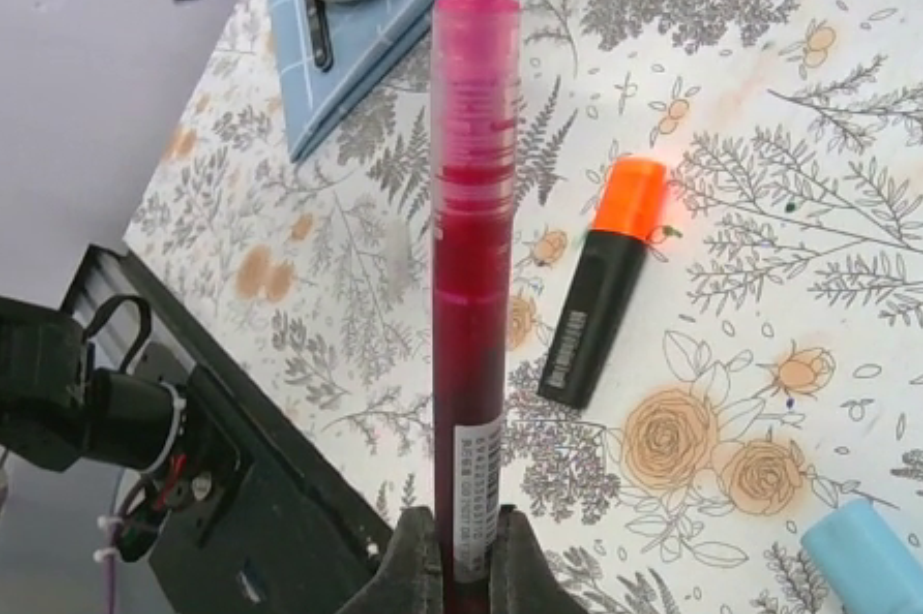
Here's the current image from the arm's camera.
Ignore everything else; how wide is the stubby black marker in mm? No need to be exact.
25 millimetres.
Looking at the picture, what's the actual width of the orange cap near x=634, y=191 in mm? No need to be exact.
25 millimetres.
I'd like the real length of the stubby black marker, please. (Unit: mm) No need to be exact.
104 millimetres.
Compute the norm of the vector from the orange cap near x=634, y=191 to the thin magenta pen near x=472, y=60. (Unit: mm) No need to be exact.
261 millimetres.
The light blue cap near x=886, y=590 or the stubby black marker: which one is nearer the camera?
The light blue cap.
Camera distance of the orange cap near x=634, y=191 in mm? No need to be exact.
331 millimetres.
